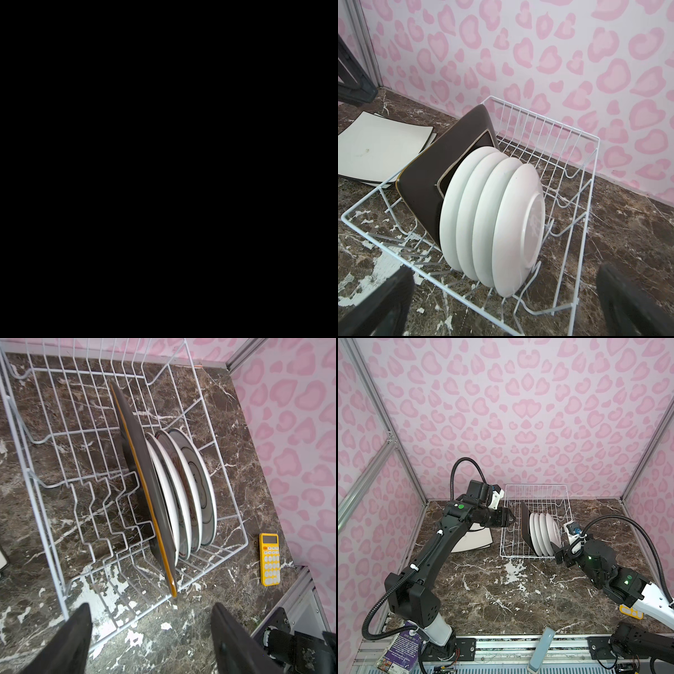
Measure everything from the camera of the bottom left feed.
For this frame, decide whether the end effector is aligned with the dark brown square plate at pixel 138,469 to within 0.8 inches. nope
Question for the scene: gripper goes 7 inches ahead in its facing direction — is the dark brown square plate at pixel 138,469 still beyond it? nope
